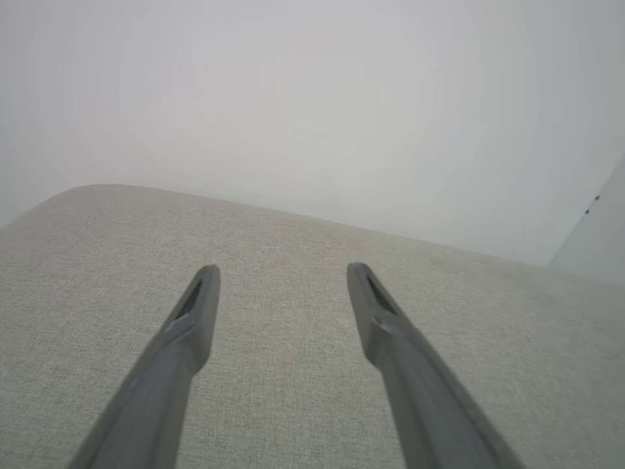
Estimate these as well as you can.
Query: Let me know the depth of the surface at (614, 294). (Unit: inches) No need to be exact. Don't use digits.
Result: Twenty-three inches.
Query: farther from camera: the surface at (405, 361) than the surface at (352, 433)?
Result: Nope.
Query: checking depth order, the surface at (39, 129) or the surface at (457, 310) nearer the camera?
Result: The surface at (457, 310).
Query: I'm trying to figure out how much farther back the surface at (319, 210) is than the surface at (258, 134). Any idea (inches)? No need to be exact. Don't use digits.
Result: Four inches.
